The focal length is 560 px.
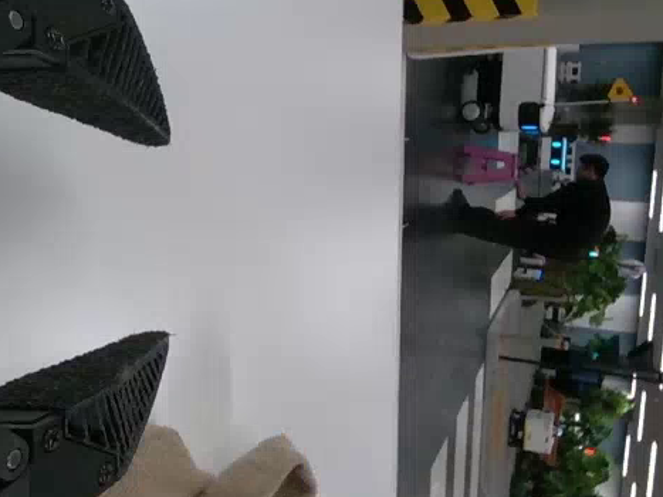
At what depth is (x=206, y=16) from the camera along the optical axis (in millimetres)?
326

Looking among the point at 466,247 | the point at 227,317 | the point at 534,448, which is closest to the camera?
the point at 227,317

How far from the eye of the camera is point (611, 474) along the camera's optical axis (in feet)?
34.132

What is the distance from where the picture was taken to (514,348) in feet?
24.043

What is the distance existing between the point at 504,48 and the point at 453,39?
0.492 m

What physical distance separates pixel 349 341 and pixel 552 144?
28.730 ft

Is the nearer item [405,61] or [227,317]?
[227,317]

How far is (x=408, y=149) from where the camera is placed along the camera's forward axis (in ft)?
10.996

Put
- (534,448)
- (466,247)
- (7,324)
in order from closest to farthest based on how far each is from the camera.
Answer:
(7,324) → (466,247) → (534,448)

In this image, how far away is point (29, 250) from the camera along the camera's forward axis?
0.241 metres

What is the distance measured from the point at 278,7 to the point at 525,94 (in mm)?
4276

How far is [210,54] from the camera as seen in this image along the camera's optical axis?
333 mm

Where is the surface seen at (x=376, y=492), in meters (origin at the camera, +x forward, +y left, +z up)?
(0.674, -0.055, -0.294)

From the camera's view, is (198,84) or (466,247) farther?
(466,247)

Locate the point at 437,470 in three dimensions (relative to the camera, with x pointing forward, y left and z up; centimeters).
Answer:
(478.9, -92.2, -192.1)

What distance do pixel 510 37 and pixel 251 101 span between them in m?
2.406

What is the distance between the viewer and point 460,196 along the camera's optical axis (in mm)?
4808

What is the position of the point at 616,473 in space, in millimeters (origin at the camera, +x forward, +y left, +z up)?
(10325, -5459, -4319)

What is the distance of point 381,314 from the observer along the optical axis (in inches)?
25.11

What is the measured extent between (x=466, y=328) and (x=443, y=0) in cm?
398.1

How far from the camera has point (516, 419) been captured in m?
9.100

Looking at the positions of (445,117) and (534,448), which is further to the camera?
(534,448)

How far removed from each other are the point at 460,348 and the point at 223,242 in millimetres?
5214
